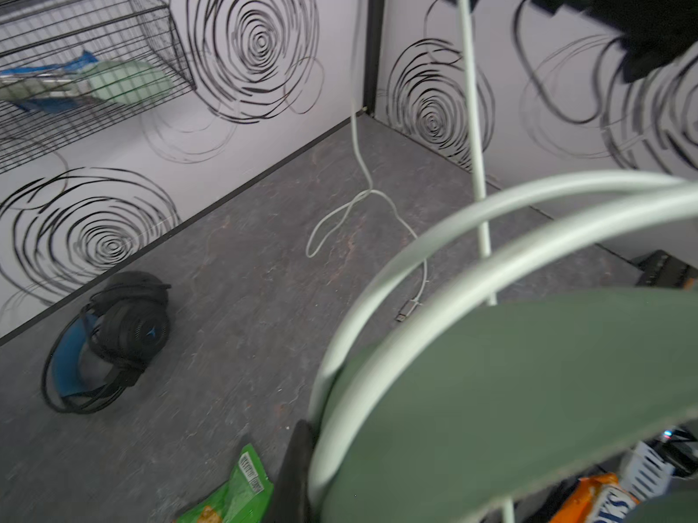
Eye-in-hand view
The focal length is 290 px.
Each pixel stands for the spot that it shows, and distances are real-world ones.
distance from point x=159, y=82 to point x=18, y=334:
565 mm
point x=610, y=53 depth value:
506 mm
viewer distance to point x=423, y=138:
847 mm
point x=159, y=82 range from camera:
346 mm
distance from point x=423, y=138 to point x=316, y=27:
380 mm
